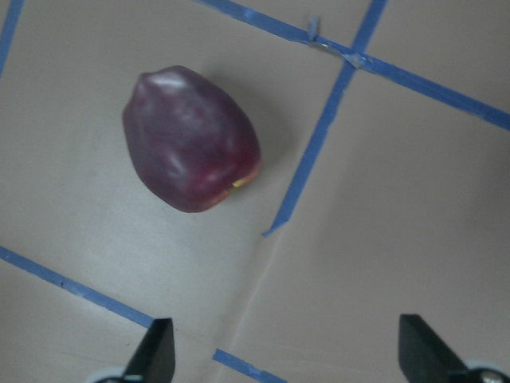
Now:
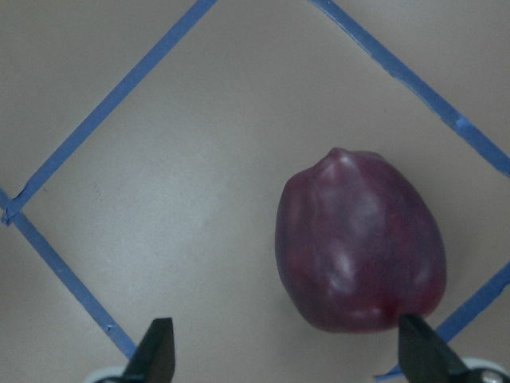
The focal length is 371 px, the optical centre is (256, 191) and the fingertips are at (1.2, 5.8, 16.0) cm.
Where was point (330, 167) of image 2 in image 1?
[142, 90]
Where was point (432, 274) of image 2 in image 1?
[237, 140]
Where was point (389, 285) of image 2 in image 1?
[209, 159]
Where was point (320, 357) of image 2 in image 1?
[215, 237]
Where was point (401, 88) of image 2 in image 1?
[191, 4]
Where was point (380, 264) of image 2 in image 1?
[195, 147]
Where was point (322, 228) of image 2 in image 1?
[150, 138]
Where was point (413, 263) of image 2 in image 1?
[219, 138]
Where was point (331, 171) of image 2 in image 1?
[144, 93]
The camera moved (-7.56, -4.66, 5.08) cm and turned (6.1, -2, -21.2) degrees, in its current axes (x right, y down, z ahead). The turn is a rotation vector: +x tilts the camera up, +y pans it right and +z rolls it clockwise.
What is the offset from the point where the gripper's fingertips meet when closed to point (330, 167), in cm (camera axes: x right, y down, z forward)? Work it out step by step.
In image 1: (142, 90)
Lens distortion: small
Without the rotation = (142, 90) rotated by (-6.1, 2, 21.2) degrees = (194, 101)
Parallax in x = 194 − 330 = -136 px
Pixels from centre = 194 − 256 = -62 px
Depth = (focal length × move right − pixels from centre × move ahead) / parallax = (371 × (-7.56) − (-62) × 5.08) / (-136) = (-2804.76 − (-314.96)) / (-136) = -2489.8 / (-136) = 18.3 cm
Right of the camera = (x − centre x) × depth / focal length = (330 − 256) × 18.3 / 371 = 3.7 cm
Down from the camera = (y − centre y) × depth / focal length = (167 − 191) × 18.3 / 371 = -1.2 cm
Offset = (right, down, depth) − fingertips = (3.7, -1.2, 18.3) − (1.2, 5.8, 16.0) = (2.5, -7.0, 2.3) cm
Would closing now pinch that exact spot? no
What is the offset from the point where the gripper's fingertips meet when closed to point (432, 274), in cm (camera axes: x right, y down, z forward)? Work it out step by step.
In image 1: (237, 140)
Lens distortion: small
Without the rotation = (237, 140) rotated by (-6.1, 2, 21.2) degrees = (262, 178)
Parallax in x = 262 − 432 = -170 px
Pixels from centre = 262 − 256 = 6 px
Depth = (focal length × move right − pixels from centre × move ahead) / parallax = (371 × (-7.56) − 6 × 5.08) / (-170) = (-2804.76 − 30.48) / (-170) = -2835.24 / (-170) = 16.7 cm
Right of the camera = (x − centre x) × depth / focal length = (432 − 256) × 16.7 / 371 = 7.9 cm
Down from the camera = (y − centre y) × depth / focal length = (274 − 191) × 16.7 / 371 = 3.7 cm
Offset = (right, down, depth) − fingertips = (7.9, 3.7, 16.7) − (1.2, 5.8, 16.0) = (6.7, -2.1, 0.7) cm
Would closing now pinch that exact spot? no
